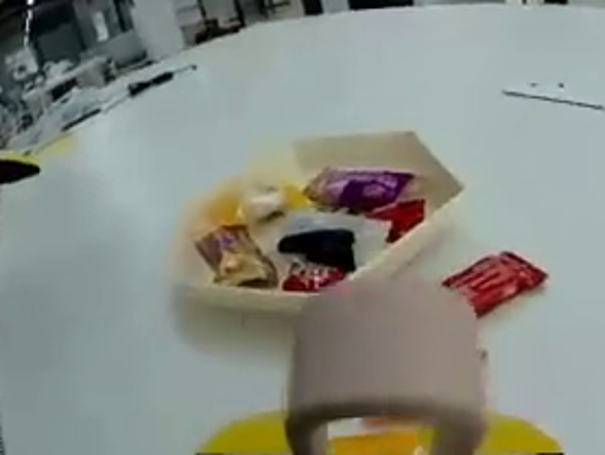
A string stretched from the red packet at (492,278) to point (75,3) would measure 733 centimeters.
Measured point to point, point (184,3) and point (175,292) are 686 centimeters apart.
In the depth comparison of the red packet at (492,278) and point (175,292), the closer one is the red packet at (492,278).
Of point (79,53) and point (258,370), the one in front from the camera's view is point (258,370).
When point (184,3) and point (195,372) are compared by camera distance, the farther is point (184,3).
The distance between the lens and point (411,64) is 68 centimeters.
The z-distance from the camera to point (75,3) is 572 centimeters.
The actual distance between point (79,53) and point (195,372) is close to 711 centimeters.
